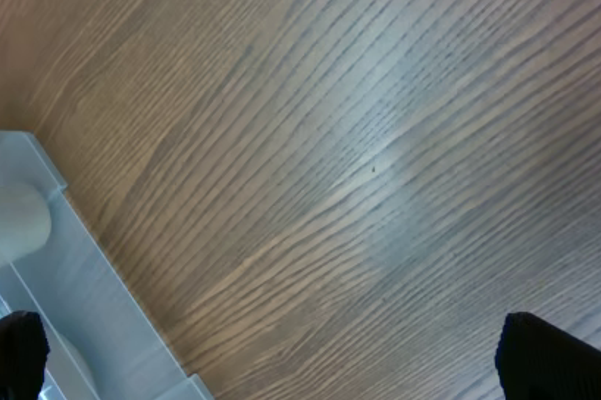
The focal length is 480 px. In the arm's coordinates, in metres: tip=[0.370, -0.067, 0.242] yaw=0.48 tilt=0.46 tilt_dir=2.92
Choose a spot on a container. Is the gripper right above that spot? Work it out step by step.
Container: pixel (119, 388)
Going straight down, the gripper lands at: (395, 169)
Offset right in the image ≈ -0.242 m
Offset up in the image ≈ -0.221 m
Image right, in the arm's axes = (cos(yaw), sin(yaw)) = (cos(0.48), sin(0.48)) = (0.887, 0.462)
Image up, in the arm's axes = (-sin(yaw), cos(yaw)) = (-0.462, 0.887)
Move = offset right × image right + offset up × image up = -0.242 × (0.887, 0.462) + (-0.221) × (-0.462, 0.887) = (-0.113, -0.308) m
Goal = tip + move = (0.370, -0.067) + (-0.113, -0.308) = (0.257, -0.375) m
Length of the move = √((-0.113)² + (-0.308)²) = 0.328 m
Lined up (within 0.02 m)? 0.328 ≥ 0.02, so no
